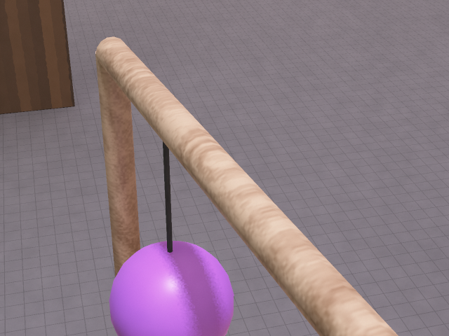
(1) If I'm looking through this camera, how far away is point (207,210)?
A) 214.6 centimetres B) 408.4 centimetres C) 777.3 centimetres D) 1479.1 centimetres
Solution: A) 214.6 centimetres
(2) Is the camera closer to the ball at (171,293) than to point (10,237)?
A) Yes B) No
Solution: A) Yes
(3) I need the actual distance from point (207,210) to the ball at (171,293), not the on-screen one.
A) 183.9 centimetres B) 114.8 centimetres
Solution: A) 183.9 centimetres
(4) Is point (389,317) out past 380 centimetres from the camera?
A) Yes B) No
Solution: B) No
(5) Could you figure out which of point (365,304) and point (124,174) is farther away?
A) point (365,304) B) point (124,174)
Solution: B) point (124,174)
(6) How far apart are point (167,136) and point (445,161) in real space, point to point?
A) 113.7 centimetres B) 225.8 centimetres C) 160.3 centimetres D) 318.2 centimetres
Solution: B) 225.8 centimetres
